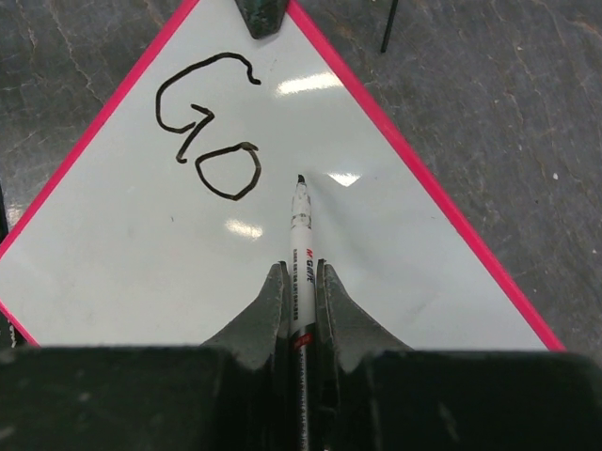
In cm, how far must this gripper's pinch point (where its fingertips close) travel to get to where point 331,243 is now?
5.7

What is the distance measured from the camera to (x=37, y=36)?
0.360 m

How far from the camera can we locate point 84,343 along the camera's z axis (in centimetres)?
28.8

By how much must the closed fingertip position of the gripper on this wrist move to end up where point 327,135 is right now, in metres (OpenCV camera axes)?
(0.010, -0.059, 0.038)

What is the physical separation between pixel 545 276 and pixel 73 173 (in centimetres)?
45.7

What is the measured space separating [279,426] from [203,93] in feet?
0.575

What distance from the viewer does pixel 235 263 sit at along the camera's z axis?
228 millimetres

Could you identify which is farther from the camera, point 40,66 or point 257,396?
point 40,66

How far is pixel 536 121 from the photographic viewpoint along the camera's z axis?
0.462 meters

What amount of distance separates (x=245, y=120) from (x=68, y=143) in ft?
0.774

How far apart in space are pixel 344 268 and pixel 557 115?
0.414 m

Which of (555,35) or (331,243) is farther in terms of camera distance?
(555,35)

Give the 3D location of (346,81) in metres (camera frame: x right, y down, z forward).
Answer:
(0.020, -0.063, 0.178)

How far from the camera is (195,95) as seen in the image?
7.96 inches

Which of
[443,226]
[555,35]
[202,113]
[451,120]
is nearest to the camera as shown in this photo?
[443,226]

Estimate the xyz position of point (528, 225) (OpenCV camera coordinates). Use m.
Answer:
(0.252, -0.001, 0.442)

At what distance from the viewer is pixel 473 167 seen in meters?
0.437

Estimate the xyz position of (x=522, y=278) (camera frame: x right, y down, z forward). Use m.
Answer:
(0.240, 0.057, 0.432)

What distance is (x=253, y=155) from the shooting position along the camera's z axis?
203mm

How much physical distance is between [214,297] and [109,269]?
0.074m

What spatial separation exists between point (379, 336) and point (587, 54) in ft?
1.916

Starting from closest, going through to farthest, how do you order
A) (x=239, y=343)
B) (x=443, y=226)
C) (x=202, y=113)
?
(x=239, y=343), (x=443, y=226), (x=202, y=113)

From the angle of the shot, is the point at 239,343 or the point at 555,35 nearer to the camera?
the point at 239,343

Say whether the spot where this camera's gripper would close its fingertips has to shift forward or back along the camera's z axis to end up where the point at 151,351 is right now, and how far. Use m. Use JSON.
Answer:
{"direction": "back", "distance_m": 0.115}

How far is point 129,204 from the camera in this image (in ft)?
0.777

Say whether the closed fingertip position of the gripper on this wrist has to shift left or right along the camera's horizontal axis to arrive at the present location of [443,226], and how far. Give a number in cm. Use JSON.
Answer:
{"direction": "right", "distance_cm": 6.3}

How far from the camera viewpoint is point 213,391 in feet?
0.105
